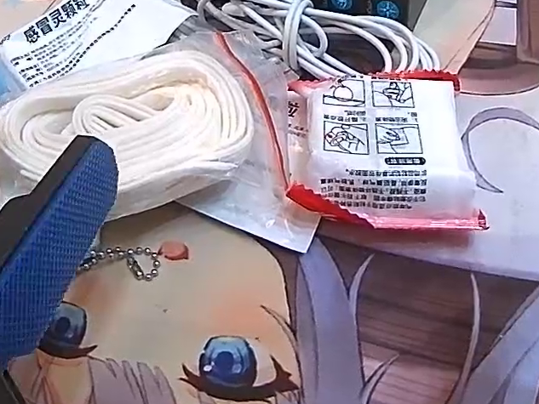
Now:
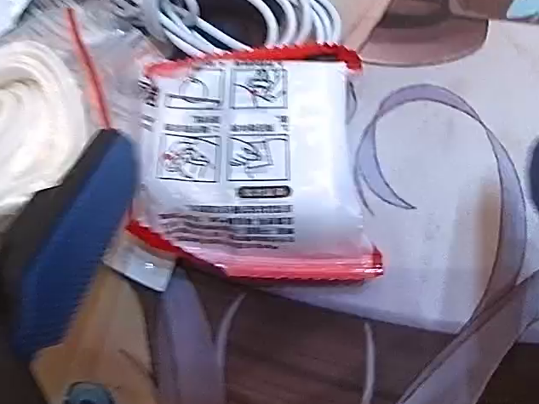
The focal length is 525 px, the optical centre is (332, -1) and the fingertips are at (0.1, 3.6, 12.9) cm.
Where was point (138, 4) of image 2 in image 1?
[277, 37]
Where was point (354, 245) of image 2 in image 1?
[467, 207]
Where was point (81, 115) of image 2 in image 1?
[247, 108]
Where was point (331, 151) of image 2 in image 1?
[451, 138]
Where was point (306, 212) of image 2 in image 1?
[436, 177]
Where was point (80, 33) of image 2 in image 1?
[232, 52]
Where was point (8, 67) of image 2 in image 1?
[179, 67]
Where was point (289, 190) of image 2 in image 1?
[424, 161]
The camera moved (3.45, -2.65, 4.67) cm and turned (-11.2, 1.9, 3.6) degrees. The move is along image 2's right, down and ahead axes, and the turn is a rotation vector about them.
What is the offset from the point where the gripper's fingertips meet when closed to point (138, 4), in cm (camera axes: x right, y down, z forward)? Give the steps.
Match in image 1: (277, 37)
Lens distortion: too large to triangulate
Estimated depth ≈ 16.6 cm
Right of the camera ≈ -6.5 cm
Down from the camera ≈ 0.2 cm
Offset = (right, down, depth) - fingertips = (-6.5, 0.2, 16.6) - (0.1, 3.6, 12.9) = (-6.6, -3.4, 3.7) cm
Would the fingertips close on that exact spot? no
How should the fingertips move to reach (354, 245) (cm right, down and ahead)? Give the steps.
Match in image 1: (467, 207)
Lens distortion: noticeable, but triangulation still works here
Without the rotation = (467, 207) rotated by (11.2, -1.9, -3.6) degrees = (451, 87)
Disparity in y = 87 - 245 = -158 px
Pixels from centre = 87 - (-1) = 88 px
Depth = (focal length * move down - pixels from centre * move ahead) / disparity = (525 * (-2.65) - 88 * 4.67) / (-158) = (-1391.25 - 410.96) / (-158) = -1802.21 / (-158) = 11.4 cm
Right of the camera ≈ 0.5 cm
Down from the camera ≈ 5.8 cm
Offset = (right, down, depth) - fingertips = (0.5, 5.8, 11.4) - (0.1, 3.6, 12.9) = (0.4, 2.2, -1.5) cm
Would the fingertips close on that exact spot? maybe
